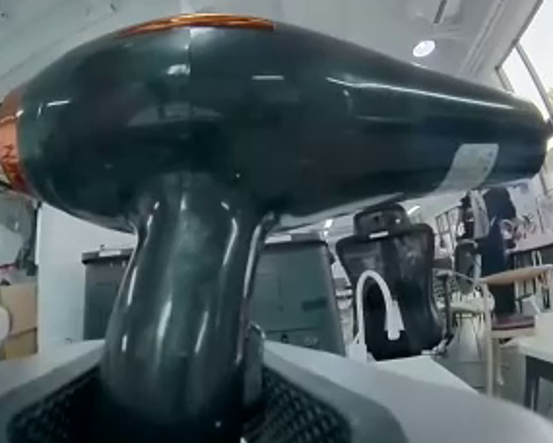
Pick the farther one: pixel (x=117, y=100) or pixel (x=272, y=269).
My answer is pixel (x=272, y=269).
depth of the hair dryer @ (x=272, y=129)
Its depth is about 87 millimetres.
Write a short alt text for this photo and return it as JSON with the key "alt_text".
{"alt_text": "Close-up of a glossy dark hair dryer with copper-coloured trim, with chairs in a bright room behind it."}
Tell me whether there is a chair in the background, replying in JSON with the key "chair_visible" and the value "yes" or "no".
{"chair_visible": "yes"}
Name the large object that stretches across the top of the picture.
a dark hair dryer
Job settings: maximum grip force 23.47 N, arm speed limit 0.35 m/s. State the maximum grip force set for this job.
23.47 N
